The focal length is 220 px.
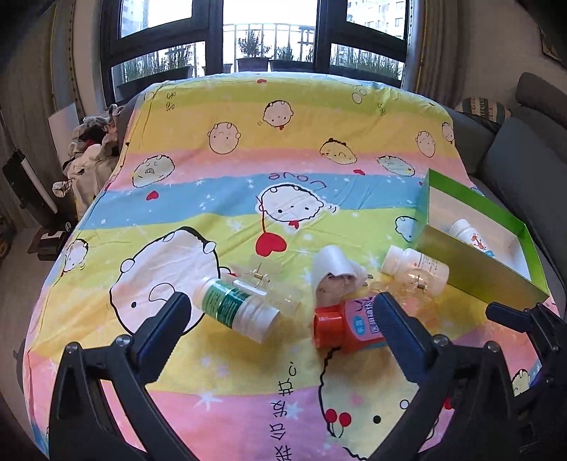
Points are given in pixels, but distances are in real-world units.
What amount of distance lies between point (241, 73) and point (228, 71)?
671 millimetres

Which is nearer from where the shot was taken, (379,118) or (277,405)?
(277,405)

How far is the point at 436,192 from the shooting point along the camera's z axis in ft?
1.14

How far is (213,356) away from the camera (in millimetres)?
177

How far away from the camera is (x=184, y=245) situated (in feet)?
0.88

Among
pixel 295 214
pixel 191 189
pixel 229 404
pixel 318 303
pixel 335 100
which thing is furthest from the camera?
pixel 335 100

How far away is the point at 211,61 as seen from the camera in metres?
0.81

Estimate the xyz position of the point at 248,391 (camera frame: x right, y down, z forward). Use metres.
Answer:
(-0.032, 0.140, 0.152)

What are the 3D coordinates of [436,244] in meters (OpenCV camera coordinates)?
(0.186, 0.014, 0.218)

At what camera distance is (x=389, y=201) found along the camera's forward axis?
371 mm

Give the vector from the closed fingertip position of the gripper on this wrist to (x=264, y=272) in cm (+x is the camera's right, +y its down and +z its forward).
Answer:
(-1.9, 0.3, 7.6)

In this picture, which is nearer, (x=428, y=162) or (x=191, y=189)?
(x=191, y=189)

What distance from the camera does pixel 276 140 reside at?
0.50 m

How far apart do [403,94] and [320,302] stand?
672mm

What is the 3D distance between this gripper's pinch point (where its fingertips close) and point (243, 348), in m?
0.10

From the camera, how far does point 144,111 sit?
0.41 metres

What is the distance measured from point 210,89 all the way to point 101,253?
443 mm

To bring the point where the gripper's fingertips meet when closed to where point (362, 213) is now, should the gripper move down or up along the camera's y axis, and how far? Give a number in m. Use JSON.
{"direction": "up", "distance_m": 0.066}

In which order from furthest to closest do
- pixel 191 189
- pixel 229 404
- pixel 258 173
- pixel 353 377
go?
1. pixel 258 173
2. pixel 191 189
3. pixel 353 377
4. pixel 229 404

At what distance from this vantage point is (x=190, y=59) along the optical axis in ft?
2.66

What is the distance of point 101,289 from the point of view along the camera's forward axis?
200 millimetres

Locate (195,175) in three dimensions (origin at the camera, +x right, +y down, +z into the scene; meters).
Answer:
(-0.181, -0.117, 0.407)

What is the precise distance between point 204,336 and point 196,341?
1.0cm

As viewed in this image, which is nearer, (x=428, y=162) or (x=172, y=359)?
(x=172, y=359)

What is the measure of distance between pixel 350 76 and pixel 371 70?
176 millimetres

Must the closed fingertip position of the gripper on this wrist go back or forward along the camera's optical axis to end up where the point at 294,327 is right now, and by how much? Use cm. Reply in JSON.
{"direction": "forward", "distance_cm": 7.3}

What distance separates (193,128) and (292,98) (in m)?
0.25
